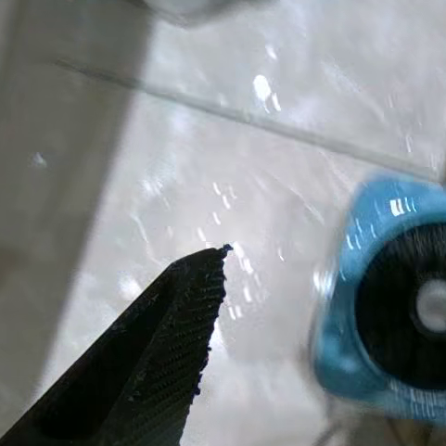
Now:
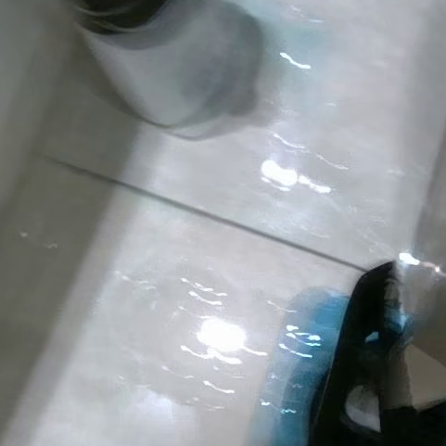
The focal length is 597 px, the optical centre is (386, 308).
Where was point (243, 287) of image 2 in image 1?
[255, 186]
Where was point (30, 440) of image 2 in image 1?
[47, 357]
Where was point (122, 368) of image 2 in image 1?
[136, 277]
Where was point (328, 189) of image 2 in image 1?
[343, 75]
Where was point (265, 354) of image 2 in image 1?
[281, 254]
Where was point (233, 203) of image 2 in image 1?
[237, 94]
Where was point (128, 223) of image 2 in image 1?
[126, 121]
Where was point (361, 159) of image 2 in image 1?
[372, 40]
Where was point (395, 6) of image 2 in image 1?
out of view
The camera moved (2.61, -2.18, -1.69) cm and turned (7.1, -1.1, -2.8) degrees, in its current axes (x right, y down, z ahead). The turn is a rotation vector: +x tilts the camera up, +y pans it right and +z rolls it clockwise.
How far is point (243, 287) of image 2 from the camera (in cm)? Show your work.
Same point in image 1: (255, 186)
Lens distortion: small
Corrected for the turn = (255, 186) rotated by (-7.1, 1.1, 2.8) degrees = (273, 256)
Disparity in y = 256 - 287 = -31 px
Pixels from centre = 256 - 308 = -52 px
Depth = (focal length * move down - pixels from centre * move ahead) / disparity = (597 * (-2.18) - (-52) * (-1.69)) / (-31) = (-1301.46 - 87.88) / (-31) = -1389.34 / (-31) = 44.8 cm
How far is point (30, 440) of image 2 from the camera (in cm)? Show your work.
Same point in image 1: (47, 357)
Lens distortion: too large to triangulate
Depth: about 41.8 cm
